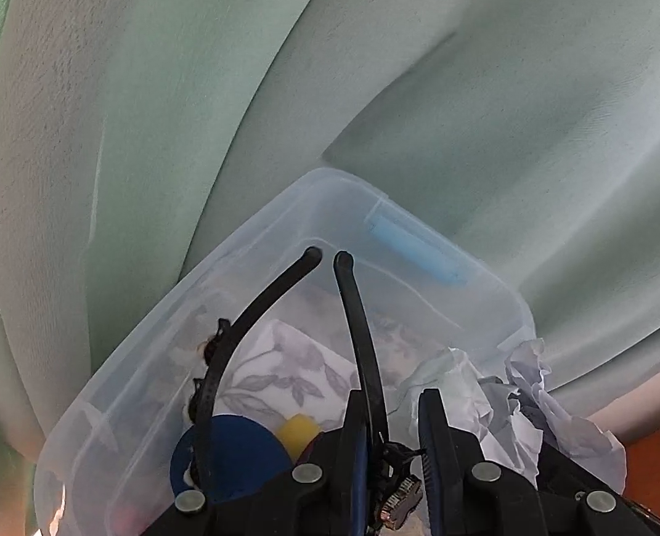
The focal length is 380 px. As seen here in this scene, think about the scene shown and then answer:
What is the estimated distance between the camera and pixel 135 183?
9.97 inches

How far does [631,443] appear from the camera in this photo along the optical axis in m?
0.42

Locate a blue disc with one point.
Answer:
(244, 453)

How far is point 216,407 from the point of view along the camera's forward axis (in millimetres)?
287

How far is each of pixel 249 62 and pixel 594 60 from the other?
0.24 metres

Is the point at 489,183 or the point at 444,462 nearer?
the point at 444,462

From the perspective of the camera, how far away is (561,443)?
118 mm

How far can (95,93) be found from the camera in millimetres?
179

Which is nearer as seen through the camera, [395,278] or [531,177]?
[531,177]

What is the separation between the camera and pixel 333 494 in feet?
0.23

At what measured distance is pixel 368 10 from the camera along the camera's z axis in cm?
22.4

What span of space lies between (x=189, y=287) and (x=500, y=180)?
0.817ft

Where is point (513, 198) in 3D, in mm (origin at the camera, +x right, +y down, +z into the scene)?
(151, -61, 290)

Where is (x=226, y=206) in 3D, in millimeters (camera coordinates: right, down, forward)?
(-93, -55, 331)

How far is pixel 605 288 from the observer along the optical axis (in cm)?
31.1

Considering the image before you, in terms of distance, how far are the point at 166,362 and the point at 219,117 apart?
7.04 inches

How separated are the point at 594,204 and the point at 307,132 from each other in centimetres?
25.5

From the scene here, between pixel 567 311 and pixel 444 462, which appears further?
pixel 567 311
